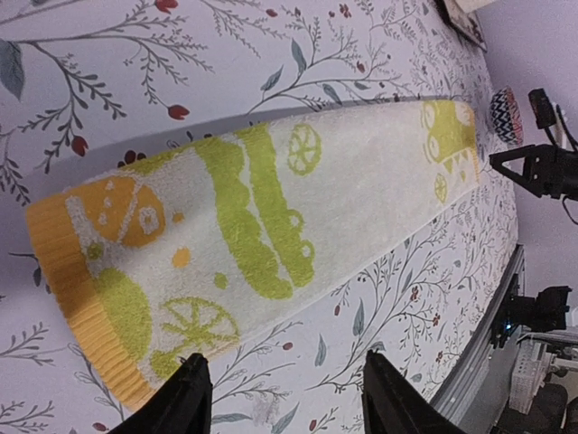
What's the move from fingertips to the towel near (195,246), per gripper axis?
left by 1.8 in, up by 0.2 in and forward by 2.7 in
